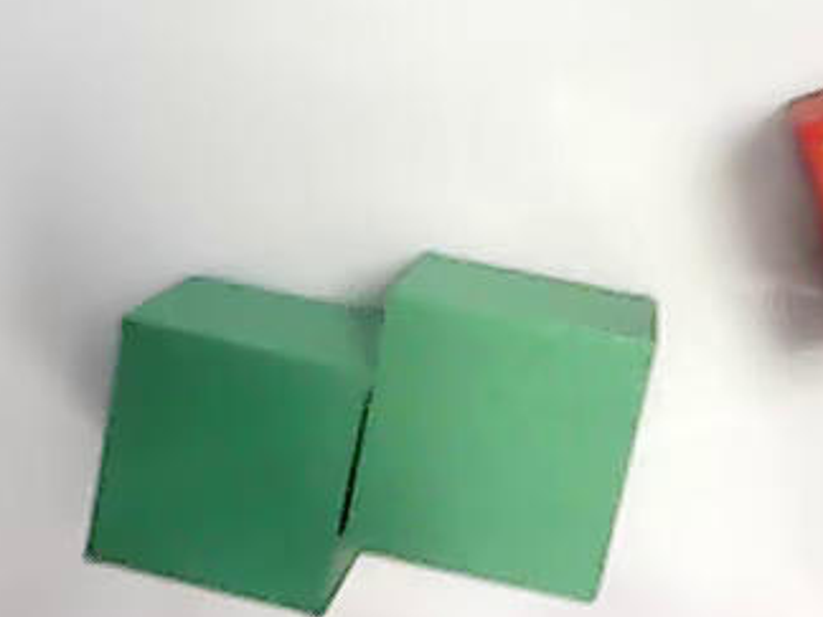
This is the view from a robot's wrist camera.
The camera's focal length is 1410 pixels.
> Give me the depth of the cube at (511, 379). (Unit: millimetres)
102 mm
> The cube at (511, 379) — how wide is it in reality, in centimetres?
2.0 cm
